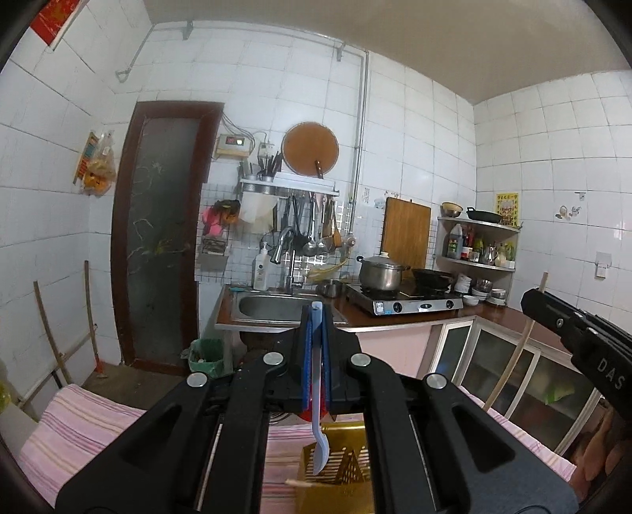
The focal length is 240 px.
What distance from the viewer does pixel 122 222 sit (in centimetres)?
120.2

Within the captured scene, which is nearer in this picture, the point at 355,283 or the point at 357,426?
the point at 357,426

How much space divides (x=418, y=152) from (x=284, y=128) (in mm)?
1066

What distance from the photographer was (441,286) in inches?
54.86

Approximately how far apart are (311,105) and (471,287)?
1.942 meters

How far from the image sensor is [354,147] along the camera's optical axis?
61.46 inches

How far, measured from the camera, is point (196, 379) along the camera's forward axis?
0.202 feet

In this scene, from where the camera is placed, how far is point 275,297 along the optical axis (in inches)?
53.24

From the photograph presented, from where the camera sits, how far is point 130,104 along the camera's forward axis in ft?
3.508

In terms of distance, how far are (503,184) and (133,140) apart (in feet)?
9.593

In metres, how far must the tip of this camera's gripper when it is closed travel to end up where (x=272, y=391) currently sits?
0.067

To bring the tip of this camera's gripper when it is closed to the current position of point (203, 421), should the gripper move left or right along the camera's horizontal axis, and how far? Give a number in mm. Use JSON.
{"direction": "left", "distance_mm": 31}

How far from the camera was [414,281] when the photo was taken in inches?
66.33

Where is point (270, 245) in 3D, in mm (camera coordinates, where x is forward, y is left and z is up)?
(1418, 265, 41)

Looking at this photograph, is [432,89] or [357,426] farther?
[432,89]

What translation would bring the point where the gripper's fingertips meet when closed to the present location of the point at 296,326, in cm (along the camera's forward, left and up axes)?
(85.6, 8.3, -27.4)

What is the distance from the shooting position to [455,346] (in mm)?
1318

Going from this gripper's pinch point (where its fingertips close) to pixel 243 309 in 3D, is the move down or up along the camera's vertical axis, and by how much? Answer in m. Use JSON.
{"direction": "down", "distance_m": 0.233}

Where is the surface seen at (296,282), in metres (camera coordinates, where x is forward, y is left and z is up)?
(1.462, 0.115, -0.184)

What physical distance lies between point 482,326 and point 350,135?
1.564 m

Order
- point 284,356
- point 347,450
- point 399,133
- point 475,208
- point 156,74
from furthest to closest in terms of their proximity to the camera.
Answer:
1. point 475,208
2. point 399,133
3. point 156,74
4. point 347,450
5. point 284,356

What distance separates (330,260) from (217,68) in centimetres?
155.2

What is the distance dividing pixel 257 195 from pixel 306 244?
0.392 m

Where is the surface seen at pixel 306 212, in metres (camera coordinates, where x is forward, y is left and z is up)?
(1.453, 0.055, 0.241)

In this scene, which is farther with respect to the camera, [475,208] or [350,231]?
[475,208]

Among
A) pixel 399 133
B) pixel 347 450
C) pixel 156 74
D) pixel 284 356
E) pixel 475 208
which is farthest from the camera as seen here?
pixel 475 208

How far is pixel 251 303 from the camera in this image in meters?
1.183
